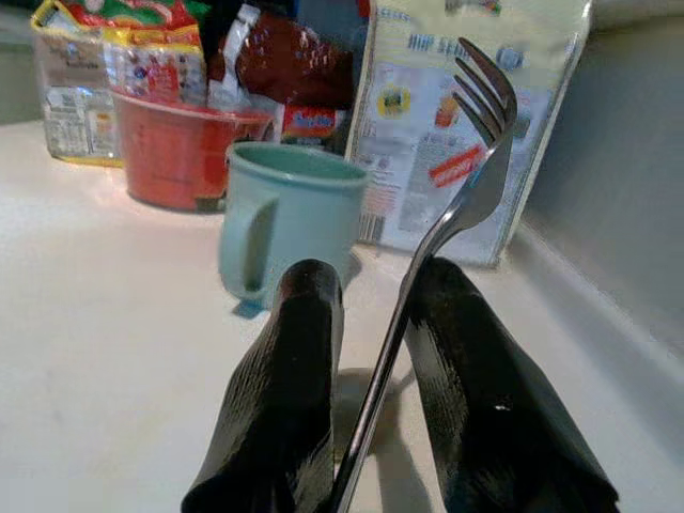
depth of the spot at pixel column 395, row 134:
32.4 cm
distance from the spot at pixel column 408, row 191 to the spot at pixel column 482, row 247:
7.6 cm
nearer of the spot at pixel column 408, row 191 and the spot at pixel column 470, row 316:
The spot at pixel column 470, row 316
